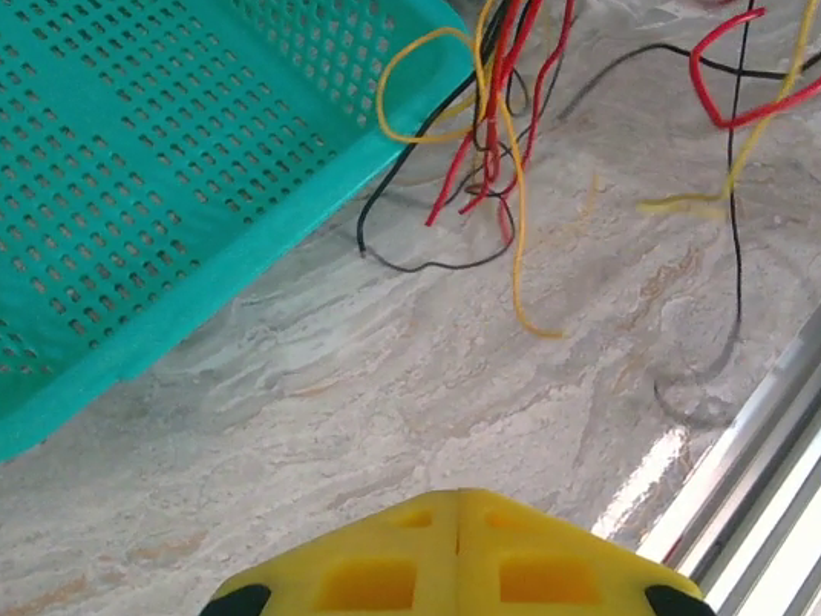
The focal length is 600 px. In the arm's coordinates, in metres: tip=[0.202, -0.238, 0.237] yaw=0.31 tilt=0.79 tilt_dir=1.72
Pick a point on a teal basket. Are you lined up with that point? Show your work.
Teal basket: pixel (161, 89)
Spot straight below the gripper: (385, 511)
Gap right in the picture ~ -0.136 m
Gap up in the picture ~ 0.227 m
Picture right, in the arm's axes = (cos(yaw), sin(yaw)) = (cos(0.31), sin(0.31)) = (0.952, 0.305)
Picture up, in the arm's axes = (-sin(yaw), cos(yaw)) = (-0.305, 0.952)
Move = gap right * picture right + gap up * picture up = -0.136 * (0.952, 0.305) + 0.227 * (-0.305, 0.952) = (-0.199, 0.175) m
New position = tip + move = (0.202, -0.238) + (-0.199, 0.175) = (0.003, -0.063) m
Length of the move = sqrt((-0.199)**2 + 0.175**2) = 0.265 m
Lined up (within 0.02 m)? 0.265 >= 0.02, so no
